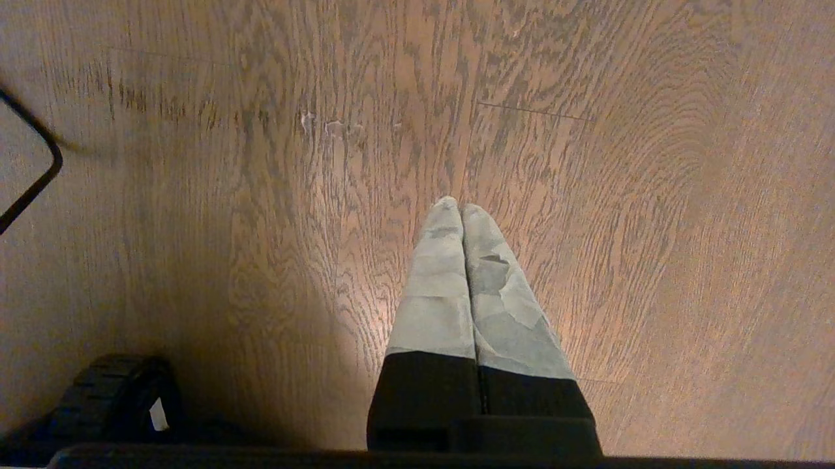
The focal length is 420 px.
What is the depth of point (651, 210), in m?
0.510
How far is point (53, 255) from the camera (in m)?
0.517
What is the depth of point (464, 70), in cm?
45.2
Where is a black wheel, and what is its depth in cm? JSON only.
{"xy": [120, 406], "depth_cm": 45.8}
